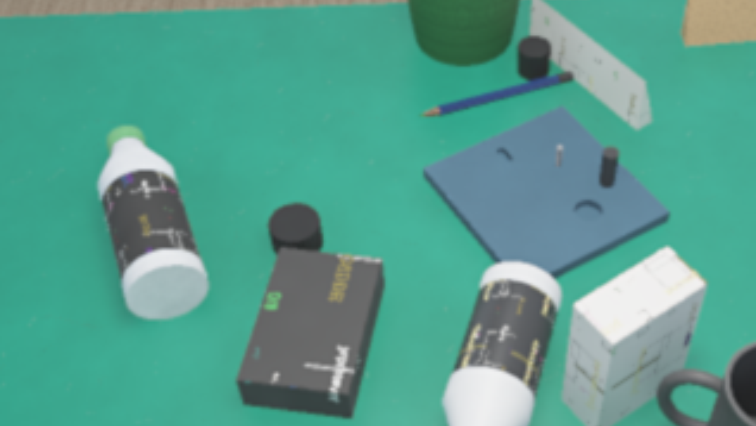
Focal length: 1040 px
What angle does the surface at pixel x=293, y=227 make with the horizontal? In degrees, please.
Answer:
1
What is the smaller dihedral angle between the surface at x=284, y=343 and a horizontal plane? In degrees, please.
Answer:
0
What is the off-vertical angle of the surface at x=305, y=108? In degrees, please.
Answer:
90
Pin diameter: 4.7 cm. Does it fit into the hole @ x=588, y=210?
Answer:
no
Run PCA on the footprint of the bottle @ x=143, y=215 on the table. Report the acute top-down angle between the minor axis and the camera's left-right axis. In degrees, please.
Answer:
15
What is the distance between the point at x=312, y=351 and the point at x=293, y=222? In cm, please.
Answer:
12.9
